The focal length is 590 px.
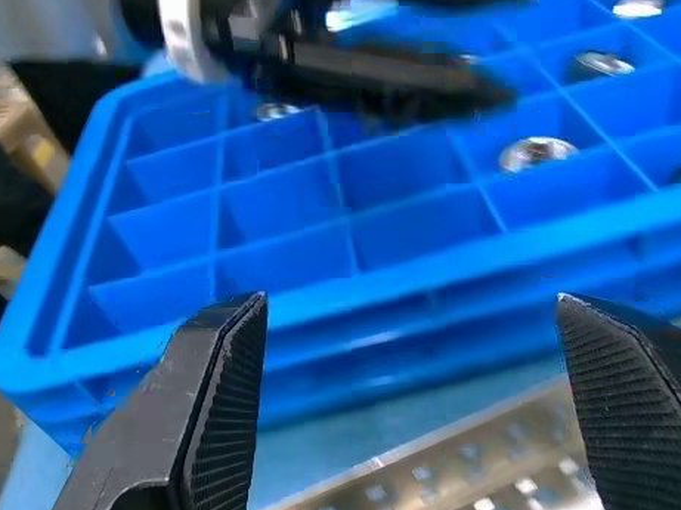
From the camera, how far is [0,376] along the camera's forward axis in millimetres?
190

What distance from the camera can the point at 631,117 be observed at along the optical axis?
0.260 m

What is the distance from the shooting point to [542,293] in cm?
18.1

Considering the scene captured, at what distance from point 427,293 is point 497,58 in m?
0.163

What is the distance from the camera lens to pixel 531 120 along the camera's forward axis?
0.850 ft

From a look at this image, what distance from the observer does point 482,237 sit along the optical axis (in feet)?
0.753

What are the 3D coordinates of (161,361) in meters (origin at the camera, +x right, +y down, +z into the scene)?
(-0.023, 0.014, 0.075)

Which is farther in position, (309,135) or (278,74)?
(309,135)

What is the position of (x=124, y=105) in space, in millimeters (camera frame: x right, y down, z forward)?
(-122, -85, 332)

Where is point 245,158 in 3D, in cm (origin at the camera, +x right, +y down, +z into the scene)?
(-4.8, -4.9, 30.2)

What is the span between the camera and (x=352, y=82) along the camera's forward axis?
6.54 inches

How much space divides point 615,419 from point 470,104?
0.347 feet

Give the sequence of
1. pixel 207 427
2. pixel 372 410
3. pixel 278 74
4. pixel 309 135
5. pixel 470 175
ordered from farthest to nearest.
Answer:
pixel 309 135, pixel 470 175, pixel 372 410, pixel 278 74, pixel 207 427

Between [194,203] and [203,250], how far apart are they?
2.3cm

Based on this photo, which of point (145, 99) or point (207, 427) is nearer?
point (207, 427)

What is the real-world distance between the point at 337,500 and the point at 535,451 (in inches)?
2.47

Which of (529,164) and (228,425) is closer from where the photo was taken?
(228,425)

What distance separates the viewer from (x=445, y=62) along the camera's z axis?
0.156 metres

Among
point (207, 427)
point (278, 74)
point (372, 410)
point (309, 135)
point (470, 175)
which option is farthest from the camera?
point (309, 135)

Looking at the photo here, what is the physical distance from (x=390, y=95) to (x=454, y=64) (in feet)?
0.066

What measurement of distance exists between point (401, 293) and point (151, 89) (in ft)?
0.754

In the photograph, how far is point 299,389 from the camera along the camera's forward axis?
20.3cm

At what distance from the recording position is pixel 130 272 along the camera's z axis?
0.881ft
